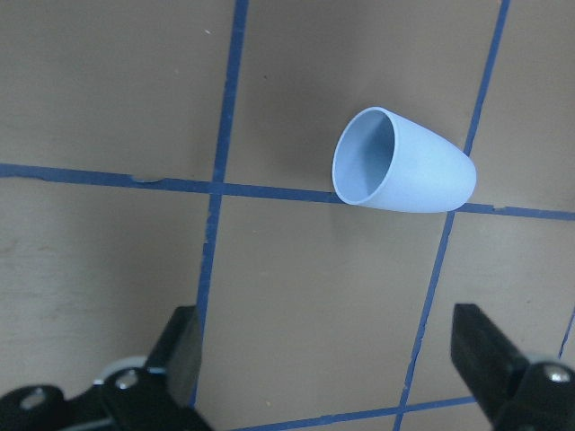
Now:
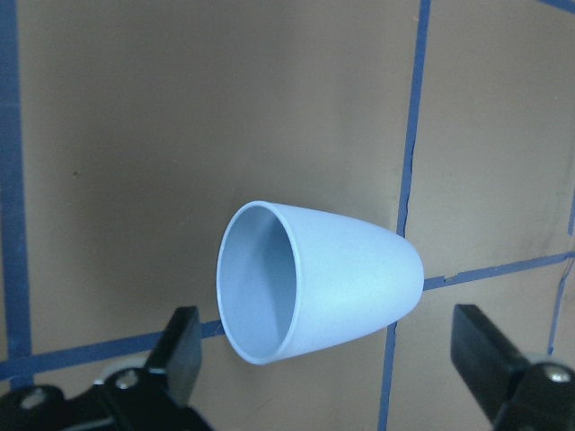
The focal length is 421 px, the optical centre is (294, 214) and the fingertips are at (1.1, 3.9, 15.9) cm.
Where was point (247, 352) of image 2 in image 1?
[346, 197]
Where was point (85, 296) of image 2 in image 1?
[257, 154]
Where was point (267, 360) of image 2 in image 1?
[359, 202]
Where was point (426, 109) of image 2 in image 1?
[497, 72]
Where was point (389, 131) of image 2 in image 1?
[467, 84]
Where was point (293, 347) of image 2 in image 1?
[381, 199]
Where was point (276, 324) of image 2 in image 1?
[367, 189]
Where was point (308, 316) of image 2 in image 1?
[395, 180]
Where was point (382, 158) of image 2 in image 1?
[458, 103]
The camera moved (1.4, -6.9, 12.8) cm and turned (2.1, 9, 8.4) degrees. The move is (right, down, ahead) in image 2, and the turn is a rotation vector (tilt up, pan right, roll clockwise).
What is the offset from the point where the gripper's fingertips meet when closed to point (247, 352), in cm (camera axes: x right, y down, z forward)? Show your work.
Match in image 1: (346, 197)
Lens distortion: small
Without the rotation = (346, 197) rotated by (-2.1, -9, -8.4) degrees = (278, 210)
Shift in y = 210 - 352 = -142 px
Pixels from centre = 210 - 214 = -4 px
Depth = (focal length * move down - pixels from centre * move ahead) / shift = (421 * (-6.9) - (-4) * 12.8) / (-142) = (-2904.9 - (-51.2)) / (-142) = -2853.7 / (-142) = 20.1 cm
Right of the camera = (x - centre x) * depth / focal length = (247 - 294) * 20.1 / 421 = -2.2 cm
Down from the camera = (y - centre y) * depth / focal length = (352 - 214) * 20.1 / 421 = 6.6 cm
Offset = (right, down, depth) - fingertips = (-2.2, 6.6, 20.1) - (1.1, 3.9, 15.9) = (-3.3, 2.7, 4.2) cm
If I closed now, would that point be between the fingertips? no
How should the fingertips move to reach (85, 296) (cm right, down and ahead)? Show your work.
Match in image 1: (257, 154)
Lens distortion: small
Without the rotation = (257, 154) rotated by (-2.1, -9, -8.4) degrees = (182, 179)
Shift in y = 179 - 296 = -117 px
Pixels from centre = 179 - 214 = -35 px
Depth = (focal length * move down - pixels from centre * move ahead) / shift = (421 * (-6.9) - (-35) * 12.8) / (-117) = (-2904.9 - (-448)) / (-117) = -2456.9 / (-117) = 21.0 cm
Right of the camera = (x - centre x) * depth / focal length = (85 - 294) * 21.0 / 421 = -10.4 cm
Down from the camera = (y - centre y) * depth / focal length = (296 - 214) * 21.0 / 421 = 4.1 cm
Offset = (right, down, depth) - fingertips = (-10.4, 4.1, 21.0) - (1.1, 3.9, 15.9) = (-11.5, 0.2, 5.1) cm
If I closed now, would that point be between the fingertips? no
